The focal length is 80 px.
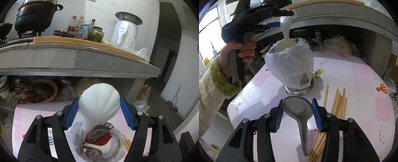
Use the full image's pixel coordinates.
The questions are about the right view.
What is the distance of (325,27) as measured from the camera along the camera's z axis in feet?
1.932

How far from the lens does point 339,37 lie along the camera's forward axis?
1.219 ft

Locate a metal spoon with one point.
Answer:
(298,111)

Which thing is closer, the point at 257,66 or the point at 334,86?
the point at 334,86

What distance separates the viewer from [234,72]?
0.412ft

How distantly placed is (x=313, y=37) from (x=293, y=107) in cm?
82.2

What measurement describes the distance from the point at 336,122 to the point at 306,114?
0.152 ft

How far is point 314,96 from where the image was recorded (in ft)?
0.820

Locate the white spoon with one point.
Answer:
(286, 23)

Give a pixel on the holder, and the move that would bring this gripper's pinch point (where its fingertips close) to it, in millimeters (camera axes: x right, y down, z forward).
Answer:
(289, 64), offset (-18, -74, 34)

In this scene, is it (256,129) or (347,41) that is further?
(347,41)

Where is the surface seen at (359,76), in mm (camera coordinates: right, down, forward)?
(260, -24, 243)

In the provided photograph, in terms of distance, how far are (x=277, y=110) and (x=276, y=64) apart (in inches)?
4.55

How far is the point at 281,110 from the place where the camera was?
10.1 centimetres

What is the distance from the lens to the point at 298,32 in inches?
26.73

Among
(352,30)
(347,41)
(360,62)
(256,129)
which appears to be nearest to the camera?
(256,129)

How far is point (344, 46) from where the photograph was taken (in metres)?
0.367

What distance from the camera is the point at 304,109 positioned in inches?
4.06

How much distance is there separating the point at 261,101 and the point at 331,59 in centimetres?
39.2

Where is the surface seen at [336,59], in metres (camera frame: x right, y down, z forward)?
(0.205, -0.118, 0.350)

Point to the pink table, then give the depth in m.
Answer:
[360, 77], 0.238 m
